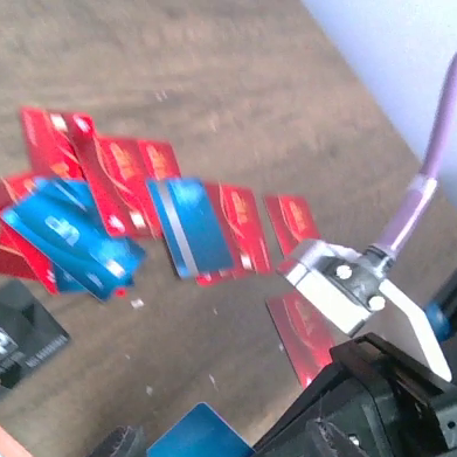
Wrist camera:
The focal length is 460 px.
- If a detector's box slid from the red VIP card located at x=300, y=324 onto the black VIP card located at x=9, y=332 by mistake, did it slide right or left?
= left
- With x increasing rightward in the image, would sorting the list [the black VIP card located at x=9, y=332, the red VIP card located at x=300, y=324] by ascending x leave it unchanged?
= yes
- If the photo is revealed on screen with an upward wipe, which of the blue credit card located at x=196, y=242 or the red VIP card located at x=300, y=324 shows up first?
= the red VIP card
